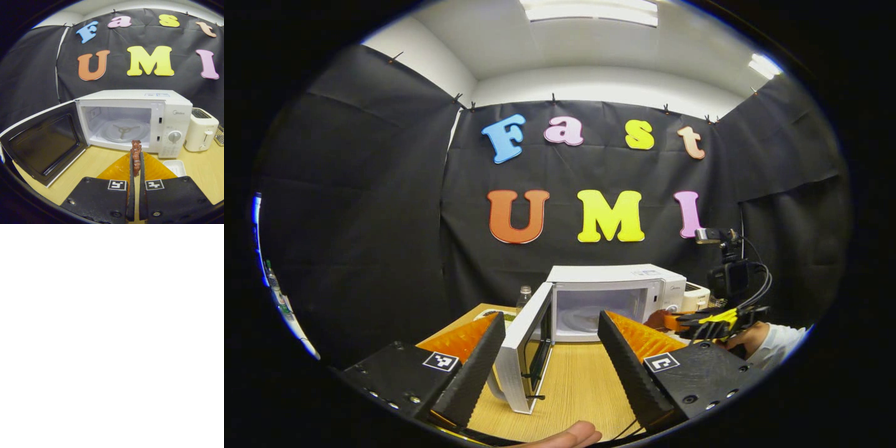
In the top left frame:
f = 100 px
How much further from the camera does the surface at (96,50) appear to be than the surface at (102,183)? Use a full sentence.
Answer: Taking the surface at (102,183) as the reference, the surface at (96,50) is farther away by 0.626m.
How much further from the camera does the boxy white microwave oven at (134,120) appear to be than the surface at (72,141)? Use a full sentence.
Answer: Taking the surface at (72,141) as the reference, the boxy white microwave oven at (134,120) is farther away by 0.230m.
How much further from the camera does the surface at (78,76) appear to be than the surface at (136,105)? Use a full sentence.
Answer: Taking the surface at (136,105) as the reference, the surface at (78,76) is farther away by 0.508m.
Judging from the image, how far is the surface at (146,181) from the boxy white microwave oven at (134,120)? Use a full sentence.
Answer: The 3D distance between the surface at (146,181) and the boxy white microwave oven at (134,120) comes to 0.568m.
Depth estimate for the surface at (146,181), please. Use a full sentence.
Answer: In this image, the depth of the surface at (146,181) is roughly 0.060m.
